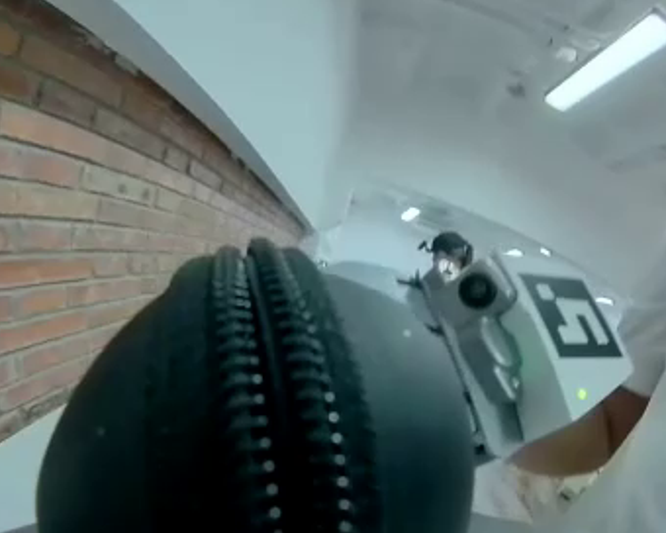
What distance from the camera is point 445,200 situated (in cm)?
325.3

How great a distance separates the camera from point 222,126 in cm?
75.0

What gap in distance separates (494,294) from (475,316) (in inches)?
0.55

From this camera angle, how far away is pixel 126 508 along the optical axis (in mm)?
43

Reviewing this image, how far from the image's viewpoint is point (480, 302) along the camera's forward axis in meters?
0.144

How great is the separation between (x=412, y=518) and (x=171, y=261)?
914mm

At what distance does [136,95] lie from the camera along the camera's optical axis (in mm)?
522

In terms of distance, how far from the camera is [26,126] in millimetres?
299

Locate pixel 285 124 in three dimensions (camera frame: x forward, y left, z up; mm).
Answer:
(1137, 161, 548)

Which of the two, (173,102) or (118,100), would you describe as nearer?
(118,100)

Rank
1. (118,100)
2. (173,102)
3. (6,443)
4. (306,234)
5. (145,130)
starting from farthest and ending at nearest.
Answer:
(306,234) → (173,102) → (145,130) → (118,100) → (6,443)

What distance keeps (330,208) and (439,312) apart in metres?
3.149

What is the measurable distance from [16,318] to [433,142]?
3548mm

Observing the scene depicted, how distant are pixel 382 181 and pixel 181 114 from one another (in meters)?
2.749

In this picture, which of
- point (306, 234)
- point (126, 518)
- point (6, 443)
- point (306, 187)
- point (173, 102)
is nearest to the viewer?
point (126, 518)

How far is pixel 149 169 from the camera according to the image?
24.83 inches

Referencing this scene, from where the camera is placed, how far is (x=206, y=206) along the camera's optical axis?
96.8 centimetres

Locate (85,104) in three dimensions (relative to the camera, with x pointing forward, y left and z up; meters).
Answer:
(0.403, 0.399, 0.318)

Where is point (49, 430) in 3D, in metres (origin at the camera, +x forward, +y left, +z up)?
(0.314, 0.495, -0.264)

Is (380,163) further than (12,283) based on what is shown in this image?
Yes

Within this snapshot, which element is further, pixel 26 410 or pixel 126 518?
pixel 26 410

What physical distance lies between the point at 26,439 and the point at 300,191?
1672 mm

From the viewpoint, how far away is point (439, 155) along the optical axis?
3202 mm
